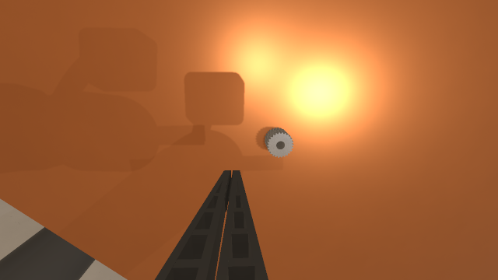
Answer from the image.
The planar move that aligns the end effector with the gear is 40 millimetres to the right and 1 millimetre up.
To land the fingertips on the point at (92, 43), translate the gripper 114 millimetres to the left, 86 millimetres up and 64 millimetres forward.
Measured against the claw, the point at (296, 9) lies right.
